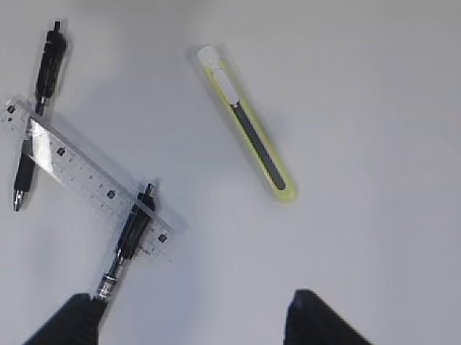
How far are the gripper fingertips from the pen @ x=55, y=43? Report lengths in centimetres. 30.9 cm
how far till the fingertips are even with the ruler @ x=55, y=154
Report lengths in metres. 0.255 m
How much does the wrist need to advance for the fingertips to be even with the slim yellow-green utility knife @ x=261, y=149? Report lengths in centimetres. 24.1 cm
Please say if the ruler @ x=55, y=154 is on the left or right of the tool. left
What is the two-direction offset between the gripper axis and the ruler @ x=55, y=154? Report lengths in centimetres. left by 9.3 cm; down by 4.8 cm
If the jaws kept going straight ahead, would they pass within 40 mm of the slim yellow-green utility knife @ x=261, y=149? no
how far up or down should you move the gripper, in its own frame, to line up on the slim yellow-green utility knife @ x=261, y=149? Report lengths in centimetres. down by 4.1 cm
